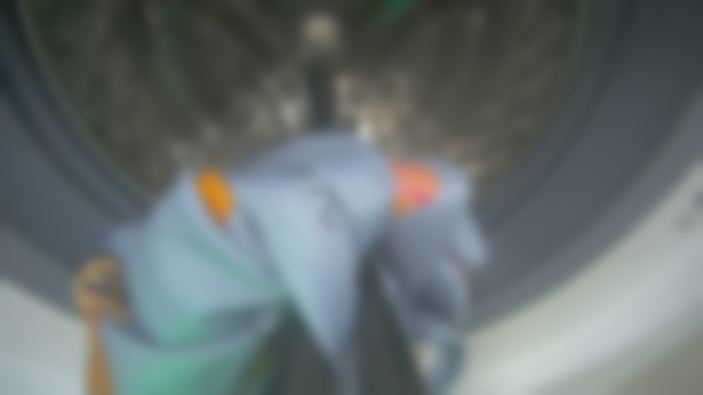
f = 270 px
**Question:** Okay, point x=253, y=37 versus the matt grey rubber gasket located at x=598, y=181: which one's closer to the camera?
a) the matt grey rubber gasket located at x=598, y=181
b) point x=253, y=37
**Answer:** a

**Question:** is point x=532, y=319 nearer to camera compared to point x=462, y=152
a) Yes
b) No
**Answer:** a

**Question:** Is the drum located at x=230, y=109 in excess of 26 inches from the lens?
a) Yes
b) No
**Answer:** b

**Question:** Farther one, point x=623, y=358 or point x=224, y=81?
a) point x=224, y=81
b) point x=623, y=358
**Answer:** a

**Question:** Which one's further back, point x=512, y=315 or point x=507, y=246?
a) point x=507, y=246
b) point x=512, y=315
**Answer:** a

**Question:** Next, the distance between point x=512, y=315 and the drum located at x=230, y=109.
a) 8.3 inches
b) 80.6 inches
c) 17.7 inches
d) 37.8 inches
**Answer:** c

